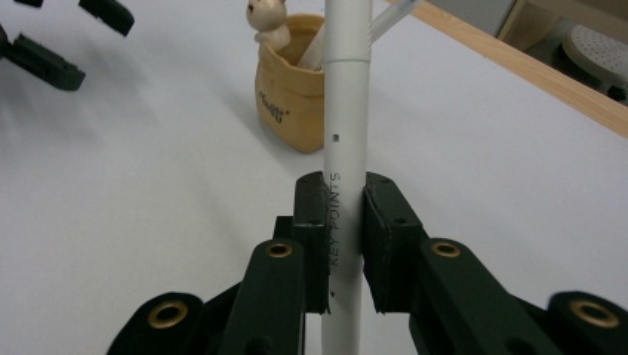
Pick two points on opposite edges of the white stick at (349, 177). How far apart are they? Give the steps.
Real size ≈ 1.1 cm
Edges: (325, 176), (365, 178)
Size in the image = √((365 − 325)² + (178 − 176)²) = 40 px
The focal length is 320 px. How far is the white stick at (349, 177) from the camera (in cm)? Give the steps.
Depth = focal length × real size ÷ size in the image = 320 × 1.1 ÷ 40 = 8.8 cm
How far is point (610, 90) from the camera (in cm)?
136.9
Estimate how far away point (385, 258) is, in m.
0.074
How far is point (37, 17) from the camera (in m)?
0.360
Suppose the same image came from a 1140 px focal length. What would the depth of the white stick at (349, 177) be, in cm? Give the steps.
Depth = focal length × real size ÷ size in the image = 1140 × 1.1 ÷ 40 = 31.4 cm
